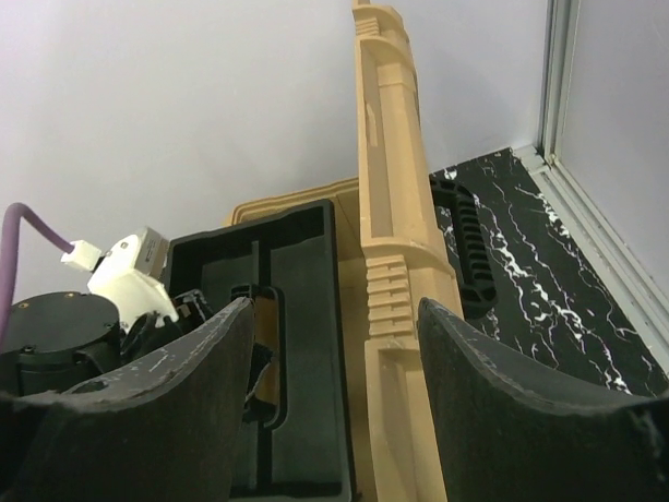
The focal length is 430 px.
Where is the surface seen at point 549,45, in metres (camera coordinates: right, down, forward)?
(0.327, -0.313, 0.641)

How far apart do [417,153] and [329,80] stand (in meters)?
0.411

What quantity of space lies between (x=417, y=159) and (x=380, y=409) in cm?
16.6

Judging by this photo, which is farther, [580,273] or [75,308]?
[580,273]

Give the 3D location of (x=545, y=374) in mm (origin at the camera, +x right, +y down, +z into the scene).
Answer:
(41, 24, 82)

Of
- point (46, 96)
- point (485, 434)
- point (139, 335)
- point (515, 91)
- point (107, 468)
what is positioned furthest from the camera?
point (515, 91)

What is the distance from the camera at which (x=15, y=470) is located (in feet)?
0.146

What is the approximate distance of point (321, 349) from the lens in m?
0.414

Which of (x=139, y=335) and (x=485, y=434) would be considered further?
(x=139, y=335)

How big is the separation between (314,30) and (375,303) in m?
0.503

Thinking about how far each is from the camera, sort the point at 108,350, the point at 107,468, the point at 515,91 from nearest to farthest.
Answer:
the point at 107,468 < the point at 108,350 < the point at 515,91

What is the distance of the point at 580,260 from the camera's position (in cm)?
61.3

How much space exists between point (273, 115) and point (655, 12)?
48.7cm

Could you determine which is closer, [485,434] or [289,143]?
[485,434]

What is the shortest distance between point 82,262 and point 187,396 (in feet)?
0.966

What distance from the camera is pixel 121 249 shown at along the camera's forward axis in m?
0.321

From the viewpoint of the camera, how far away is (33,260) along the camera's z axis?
2.683 ft

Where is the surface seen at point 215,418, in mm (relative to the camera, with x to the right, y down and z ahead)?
(-28, 40, 101)

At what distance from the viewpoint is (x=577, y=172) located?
27.99 inches

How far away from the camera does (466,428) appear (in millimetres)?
94

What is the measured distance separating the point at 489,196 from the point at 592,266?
202mm

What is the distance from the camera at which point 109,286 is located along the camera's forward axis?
0.307 m

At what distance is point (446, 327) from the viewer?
11.2cm
